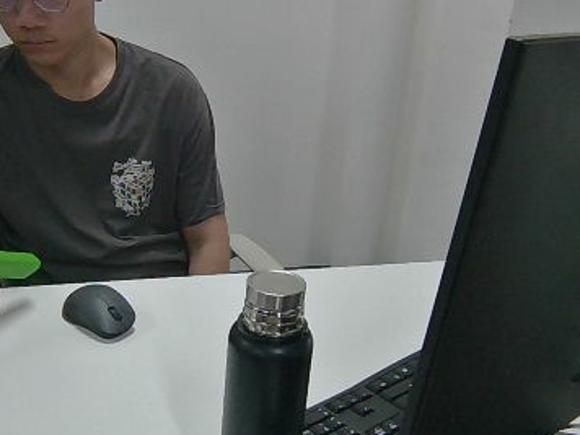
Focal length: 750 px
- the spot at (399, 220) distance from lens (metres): 2.2
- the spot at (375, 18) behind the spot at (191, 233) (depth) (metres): 0.7
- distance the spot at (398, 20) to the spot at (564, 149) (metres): 1.7
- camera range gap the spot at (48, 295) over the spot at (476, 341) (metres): 0.5
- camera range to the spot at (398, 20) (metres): 2.1
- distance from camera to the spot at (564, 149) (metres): 0.4
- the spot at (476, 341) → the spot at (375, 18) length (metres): 1.7
